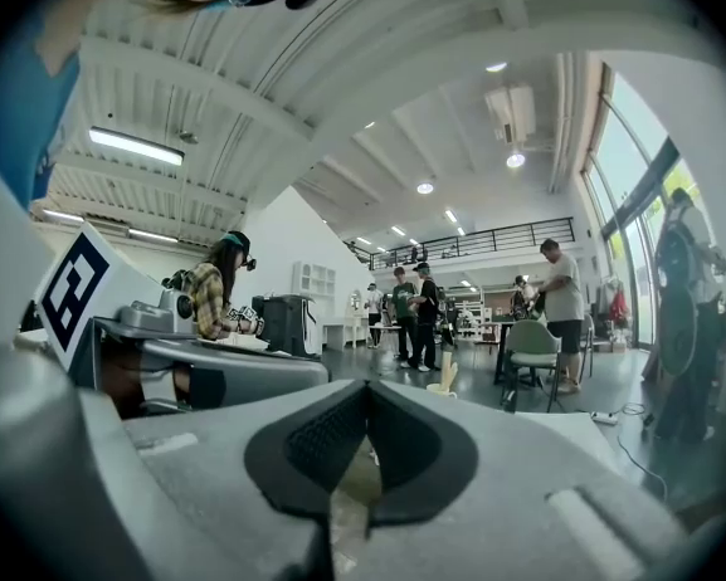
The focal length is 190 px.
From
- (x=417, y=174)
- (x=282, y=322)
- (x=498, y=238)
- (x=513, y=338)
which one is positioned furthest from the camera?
(x=417, y=174)

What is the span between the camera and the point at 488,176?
17.838 feet

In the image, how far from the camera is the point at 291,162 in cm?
177.4

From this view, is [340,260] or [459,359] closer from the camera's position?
[459,359]

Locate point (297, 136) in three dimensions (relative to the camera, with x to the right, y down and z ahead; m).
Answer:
(-0.633, -1.459, 1.453)

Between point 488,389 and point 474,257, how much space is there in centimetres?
502.6

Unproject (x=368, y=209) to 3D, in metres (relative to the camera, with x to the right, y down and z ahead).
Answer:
(0.218, -3.717, 8.254)

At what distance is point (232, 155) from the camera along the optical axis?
169.3cm

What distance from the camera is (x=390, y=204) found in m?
7.68

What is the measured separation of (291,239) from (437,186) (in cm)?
600.0

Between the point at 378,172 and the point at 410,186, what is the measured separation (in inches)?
59.71

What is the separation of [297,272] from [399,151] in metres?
4.99

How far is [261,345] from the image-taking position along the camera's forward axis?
171.2 centimetres

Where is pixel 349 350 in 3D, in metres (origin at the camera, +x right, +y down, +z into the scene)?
(-0.319, 1.366, 4.225)

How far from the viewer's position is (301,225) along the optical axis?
12.994 ft

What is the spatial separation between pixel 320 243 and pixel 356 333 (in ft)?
7.99

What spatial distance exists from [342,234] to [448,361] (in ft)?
28.92

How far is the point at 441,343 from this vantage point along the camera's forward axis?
495.4cm

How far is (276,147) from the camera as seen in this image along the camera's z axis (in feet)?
5.57

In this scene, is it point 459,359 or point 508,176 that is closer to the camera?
point 459,359

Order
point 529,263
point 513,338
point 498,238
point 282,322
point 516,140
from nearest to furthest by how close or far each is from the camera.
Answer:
point 513,338 < point 282,322 < point 516,140 < point 529,263 < point 498,238

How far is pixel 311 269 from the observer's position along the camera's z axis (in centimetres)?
394.8

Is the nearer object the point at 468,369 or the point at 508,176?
the point at 468,369
